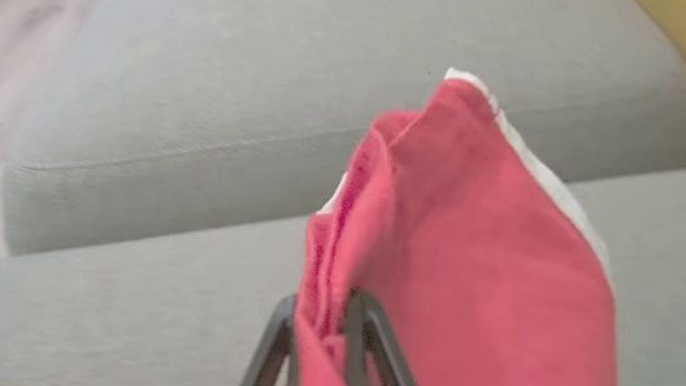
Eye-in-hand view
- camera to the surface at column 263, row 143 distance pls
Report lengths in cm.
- It's 46.5 cm away.
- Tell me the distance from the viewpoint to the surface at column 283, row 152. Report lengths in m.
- The depth is 0.464 m.
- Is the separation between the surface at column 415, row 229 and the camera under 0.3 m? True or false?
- true
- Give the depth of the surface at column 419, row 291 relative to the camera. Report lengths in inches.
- Maybe 5.3 in.
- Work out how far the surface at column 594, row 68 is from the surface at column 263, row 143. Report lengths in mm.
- 243 mm
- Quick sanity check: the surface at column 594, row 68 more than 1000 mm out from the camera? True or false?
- false
